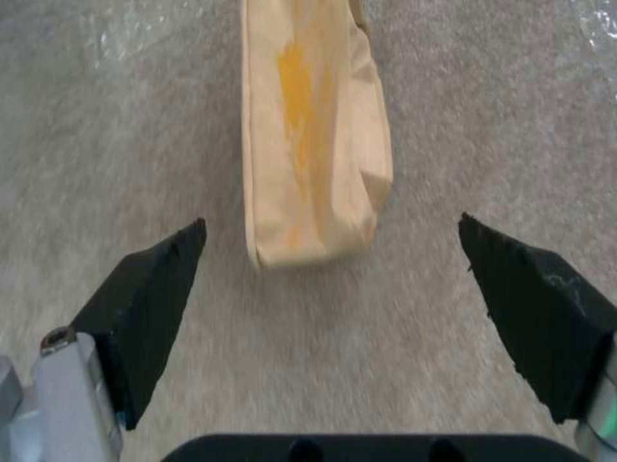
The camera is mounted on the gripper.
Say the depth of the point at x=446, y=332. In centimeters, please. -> 27.2 centimeters.
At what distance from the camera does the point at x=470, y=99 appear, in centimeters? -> 28.7 centimeters.
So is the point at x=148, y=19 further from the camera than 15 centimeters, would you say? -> Yes.
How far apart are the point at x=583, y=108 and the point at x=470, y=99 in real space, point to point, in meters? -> 0.104 meters.
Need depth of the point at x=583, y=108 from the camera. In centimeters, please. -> 28.6 centimeters.
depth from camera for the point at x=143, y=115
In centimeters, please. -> 28.7 centimeters.
